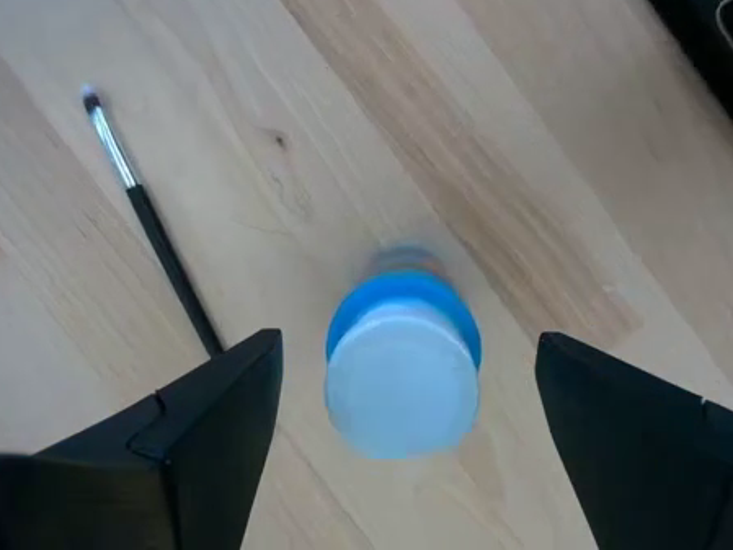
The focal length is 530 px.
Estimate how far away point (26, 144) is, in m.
0.195
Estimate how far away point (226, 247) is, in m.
0.193
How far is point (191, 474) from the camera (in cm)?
6.5
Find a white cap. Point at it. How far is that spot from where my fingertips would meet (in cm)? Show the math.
Where the fingertips would meet: at (408, 353), depth ≈ 11.0 cm
White cap: at (404, 371), depth ≈ 9.0 cm
Ahead = object depth - fingertip depth = 9.0 - 11.0 = -2.0 cm
Right of the fingertips ≈ -0.2 cm
Down from the fingertips ≈ 0.0 cm
Distance = √(ahead² + right² + down²) = √((-2.0)² + (-0.2)² + 0.0²) = 2.0 cm
